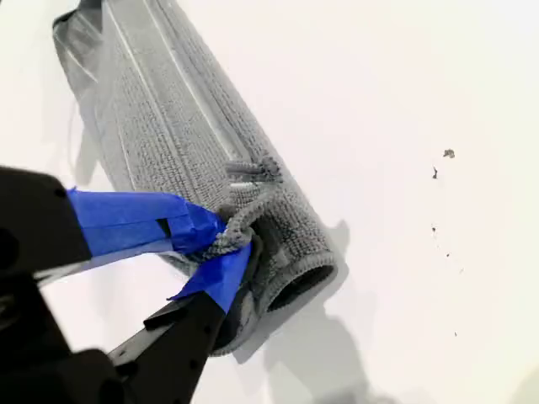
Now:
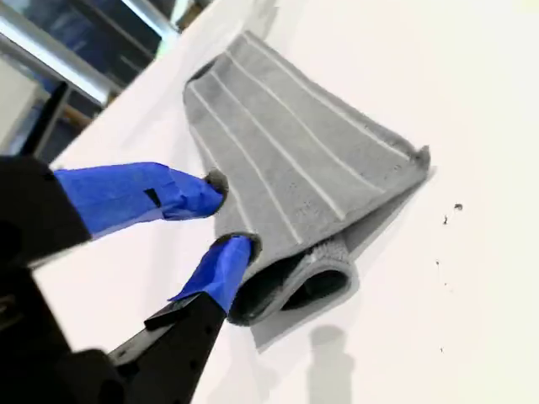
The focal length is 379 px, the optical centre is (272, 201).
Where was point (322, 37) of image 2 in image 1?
out of view
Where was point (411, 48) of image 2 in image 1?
out of view
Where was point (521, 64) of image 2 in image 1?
out of view
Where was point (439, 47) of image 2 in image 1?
out of view
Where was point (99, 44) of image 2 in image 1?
out of view
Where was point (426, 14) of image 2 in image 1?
out of view
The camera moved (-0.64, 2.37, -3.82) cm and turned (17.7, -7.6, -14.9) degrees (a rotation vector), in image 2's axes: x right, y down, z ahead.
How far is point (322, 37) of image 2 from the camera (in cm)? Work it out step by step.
Same point in image 1: out of view, so can't triangulate
Depth by eye ≈ 32.1 cm
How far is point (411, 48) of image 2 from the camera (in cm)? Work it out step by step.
Same point in image 1: out of view, so can't triangulate
Depth by eye ≈ 24.6 cm
